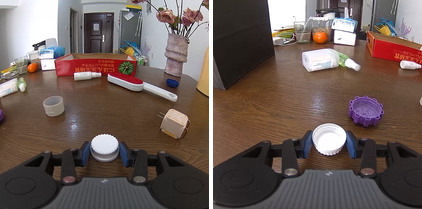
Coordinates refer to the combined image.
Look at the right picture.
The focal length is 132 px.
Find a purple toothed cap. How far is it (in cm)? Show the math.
Location: (366, 112)
Endpoints: (349, 106), (382, 116)
Size in pixels = √((382 − 349)² + (116 − 106)²) = 34 px
Actual size ≈ 5.1 cm
Depth = focal length × actual size / size in pixels = 132 × 5.1 / 34 = 19.8 cm
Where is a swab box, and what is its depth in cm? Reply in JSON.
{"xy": [319, 59], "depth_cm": 30.8}
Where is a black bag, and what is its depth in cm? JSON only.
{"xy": [233, 33], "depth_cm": 23.2}
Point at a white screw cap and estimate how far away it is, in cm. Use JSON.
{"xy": [329, 139], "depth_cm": 14.8}
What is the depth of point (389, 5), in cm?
216.0
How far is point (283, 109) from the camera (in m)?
0.210
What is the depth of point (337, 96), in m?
0.243
